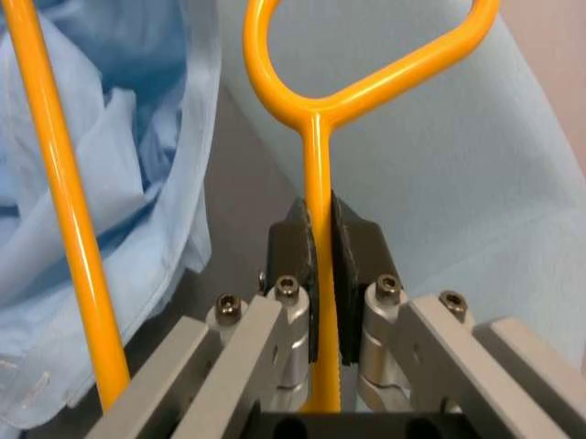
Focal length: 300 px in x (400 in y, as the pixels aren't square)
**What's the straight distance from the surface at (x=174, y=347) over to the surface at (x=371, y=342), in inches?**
2.2 inches

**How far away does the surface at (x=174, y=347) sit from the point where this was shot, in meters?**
0.073 meters

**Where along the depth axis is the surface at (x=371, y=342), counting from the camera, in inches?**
3.5 inches

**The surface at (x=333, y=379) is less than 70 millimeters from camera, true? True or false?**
false

